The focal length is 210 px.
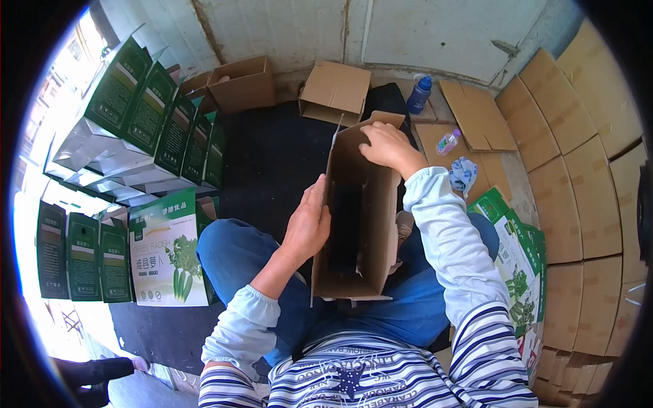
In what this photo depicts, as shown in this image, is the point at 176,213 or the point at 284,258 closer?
the point at 284,258

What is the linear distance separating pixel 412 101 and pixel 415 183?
0.73m

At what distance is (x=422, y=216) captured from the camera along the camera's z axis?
0.29 meters

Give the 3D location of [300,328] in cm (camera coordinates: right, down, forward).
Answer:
(-7.0, 24.0, 38.4)

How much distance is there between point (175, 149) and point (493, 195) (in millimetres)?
1233

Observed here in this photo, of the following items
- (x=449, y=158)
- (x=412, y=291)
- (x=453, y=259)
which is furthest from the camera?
(x=449, y=158)

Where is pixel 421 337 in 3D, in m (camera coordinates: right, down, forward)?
(0.190, 0.272, 0.370)

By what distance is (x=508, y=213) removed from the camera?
70.1 centimetres

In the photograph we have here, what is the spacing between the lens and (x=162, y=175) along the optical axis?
56.3 centimetres

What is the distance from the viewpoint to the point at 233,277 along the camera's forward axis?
1.007 feet

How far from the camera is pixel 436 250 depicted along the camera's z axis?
28.2 cm

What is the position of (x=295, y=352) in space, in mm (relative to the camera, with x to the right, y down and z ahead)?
(-75, 270, 338)

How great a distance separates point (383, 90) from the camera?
2.768 feet

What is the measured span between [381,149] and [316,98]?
55.3cm

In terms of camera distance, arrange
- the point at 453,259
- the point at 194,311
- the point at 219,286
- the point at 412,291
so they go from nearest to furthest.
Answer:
the point at 453,259
the point at 219,286
the point at 412,291
the point at 194,311

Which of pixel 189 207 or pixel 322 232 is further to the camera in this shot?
pixel 189 207

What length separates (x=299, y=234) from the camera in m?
0.32

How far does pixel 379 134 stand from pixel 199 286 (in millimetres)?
563

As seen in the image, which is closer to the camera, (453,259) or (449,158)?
(453,259)

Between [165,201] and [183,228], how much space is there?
0.402 feet

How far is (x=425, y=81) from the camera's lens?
0.66 m

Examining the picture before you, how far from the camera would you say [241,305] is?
267 millimetres

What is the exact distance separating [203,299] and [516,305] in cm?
111.6
